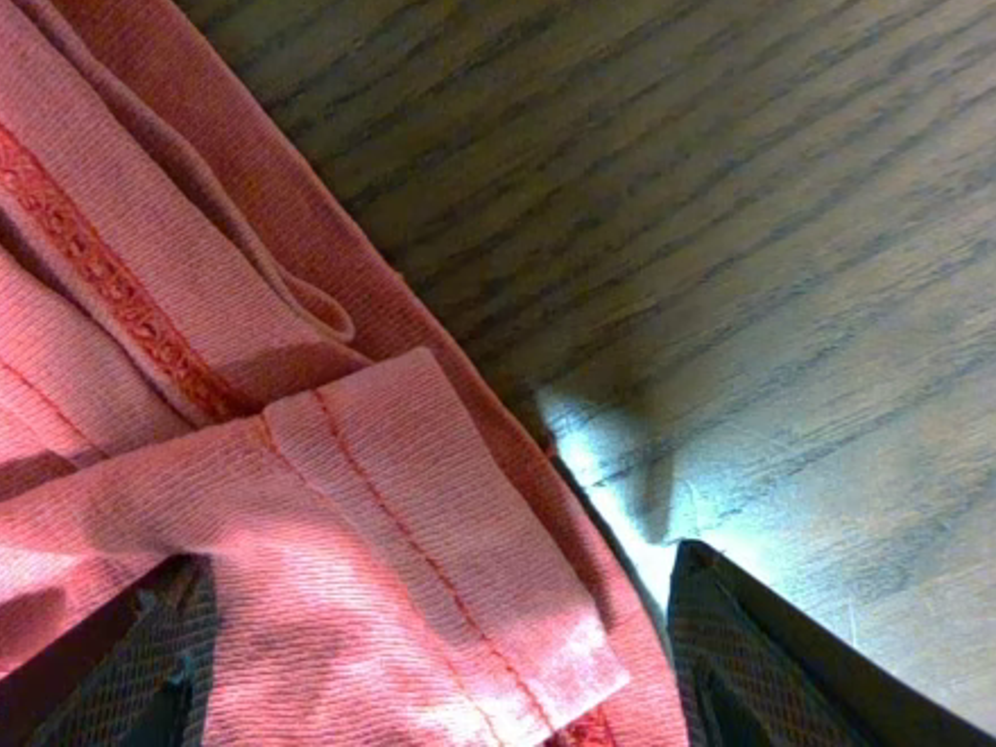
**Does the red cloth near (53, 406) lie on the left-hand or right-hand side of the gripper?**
Left

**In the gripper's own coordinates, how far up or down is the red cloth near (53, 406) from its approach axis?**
2.7 cm up

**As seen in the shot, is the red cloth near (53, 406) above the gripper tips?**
Yes

